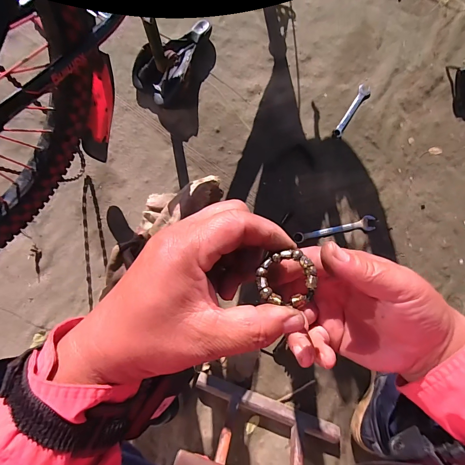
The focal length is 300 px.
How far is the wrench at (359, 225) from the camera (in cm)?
70.3
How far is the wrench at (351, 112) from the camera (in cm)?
73.5
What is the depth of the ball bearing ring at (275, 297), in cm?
18.8
